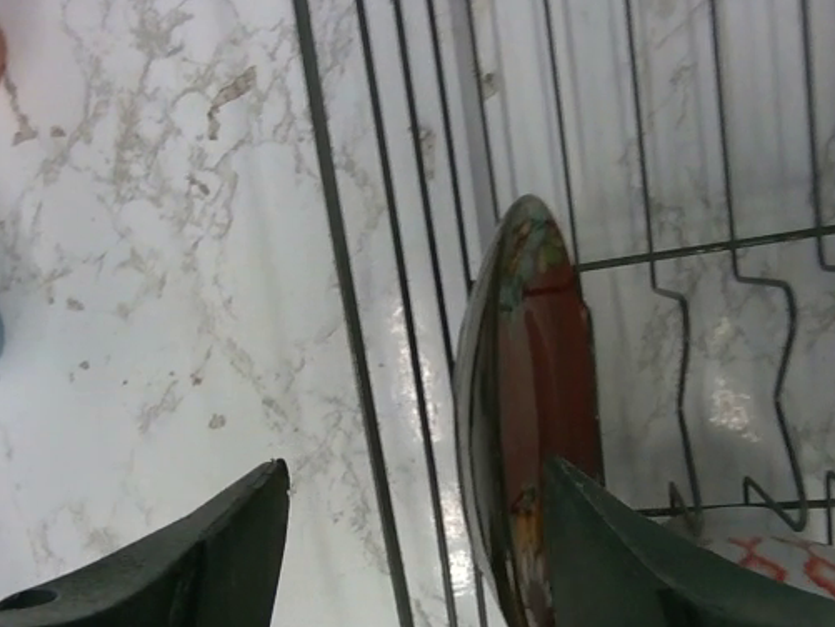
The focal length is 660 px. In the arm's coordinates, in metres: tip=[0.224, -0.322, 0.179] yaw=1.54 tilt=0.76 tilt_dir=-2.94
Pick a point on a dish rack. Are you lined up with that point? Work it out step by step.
Dish rack: at (800, 250)
Spot straight below the gripper: (493, 386)
Error right in the image: about 0.127 m
Error up in the image: about 0.059 m
Image right, in the arm's axes = (cos(yaw), sin(yaw)) = (cos(1.54), sin(1.54)) = (0.031, 1.000)
Image up, in the arm's axes = (-sin(yaw), cos(yaw)) = (-1.000, 0.031)
Move = error right * image right + error up * image up = 0.127 * (0.031, 1.000) + 0.059 * (-1.000, 0.031) = (-0.055, 0.129) m
Target = tip + move = (0.224, -0.322) + (-0.055, 0.129) = (0.169, -0.193) m
Length of the move = sqrt((-0.055)^2 + 0.129^2) = 0.140 m
Lined up (within 0.02 m)? 0.140 >= 0.02, so no
